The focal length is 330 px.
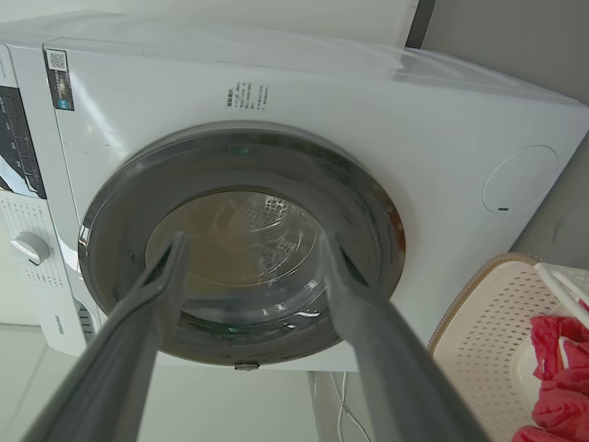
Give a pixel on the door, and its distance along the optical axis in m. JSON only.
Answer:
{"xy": [239, 246], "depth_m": 0.587}

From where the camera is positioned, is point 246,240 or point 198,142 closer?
point 198,142

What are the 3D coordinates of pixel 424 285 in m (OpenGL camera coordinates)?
(0.229, -0.116, -0.629)

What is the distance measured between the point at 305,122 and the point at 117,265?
346 mm

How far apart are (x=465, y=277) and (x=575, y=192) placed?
20.6 cm

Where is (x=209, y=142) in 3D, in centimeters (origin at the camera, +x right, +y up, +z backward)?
(-9.6, 8.9, -36.7)

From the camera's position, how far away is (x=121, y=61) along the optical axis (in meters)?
0.347

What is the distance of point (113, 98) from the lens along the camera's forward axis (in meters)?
0.367

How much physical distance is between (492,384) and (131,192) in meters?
0.654

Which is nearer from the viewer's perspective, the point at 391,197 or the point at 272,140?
the point at 272,140

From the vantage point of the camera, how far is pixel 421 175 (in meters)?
0.493

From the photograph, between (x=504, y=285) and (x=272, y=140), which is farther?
(x=504, y=285)

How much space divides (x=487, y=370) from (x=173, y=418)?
44.48 inches

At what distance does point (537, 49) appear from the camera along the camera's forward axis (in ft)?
2.026

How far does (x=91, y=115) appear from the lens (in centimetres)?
37.5

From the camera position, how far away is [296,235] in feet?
1.946

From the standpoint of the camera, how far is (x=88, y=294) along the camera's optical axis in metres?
0.546

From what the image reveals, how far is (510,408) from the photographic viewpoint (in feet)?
1.870
